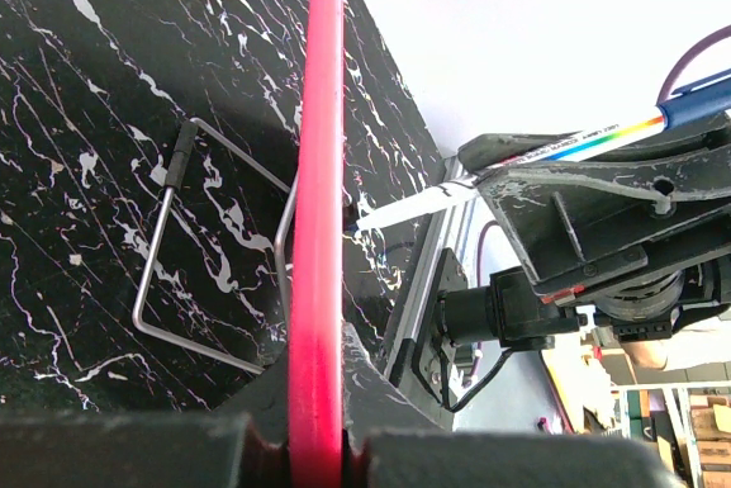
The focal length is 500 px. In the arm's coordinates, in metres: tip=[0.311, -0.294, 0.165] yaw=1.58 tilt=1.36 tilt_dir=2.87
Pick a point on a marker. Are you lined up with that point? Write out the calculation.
Marker: at (707, 96)
Going straight down, the gripper lands at: (71, 378)
Gap right in the image ≈ 0.090 m
Gap up in the image ≈ 0.092 m
Image right, in the arm's axes = (cos(yaw), sin(yaw)) = (cos(1.58), sin(1.58)) = (-0.009, 1.000)
Image up, in the arm's axes = (-sin(yaw), cos(yaw)) = (-1.000, -0.009)
Move = gap right × image right + gap up × image up = 0.090 × (-0.009, 1.000) + 0.092 × (-1.000, -0.009) = (-0.093, 0.089) m
New position = tip + move = (0.311, -0.294) + (-0.093, 0.089) = (0.218, -0.205) m
Distance to move = √((-0.093)² + 0.089²) = 0.129 m
Lined up (within 0.02 m)? 0.129 ≥ 0.02, so no
